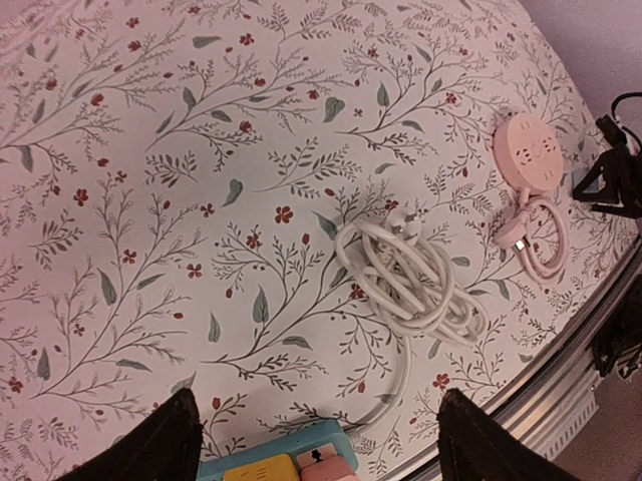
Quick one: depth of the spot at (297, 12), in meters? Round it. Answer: 0.34 meters
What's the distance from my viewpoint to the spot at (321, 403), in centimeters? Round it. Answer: 29 centimeters
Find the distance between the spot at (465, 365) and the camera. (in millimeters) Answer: 318 millimeters
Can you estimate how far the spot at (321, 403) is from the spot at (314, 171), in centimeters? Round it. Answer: 21 centimeters
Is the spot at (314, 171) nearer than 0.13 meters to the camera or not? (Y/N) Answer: N
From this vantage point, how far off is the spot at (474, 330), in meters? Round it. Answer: 0.31 meters
